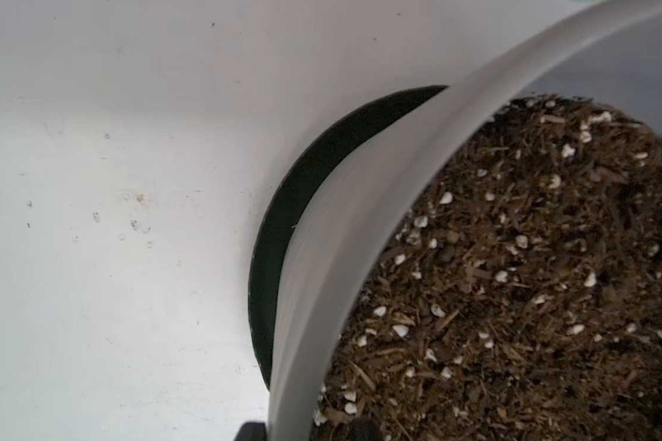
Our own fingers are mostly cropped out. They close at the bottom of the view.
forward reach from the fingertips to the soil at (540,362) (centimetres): 4
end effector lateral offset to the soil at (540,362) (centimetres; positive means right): 8
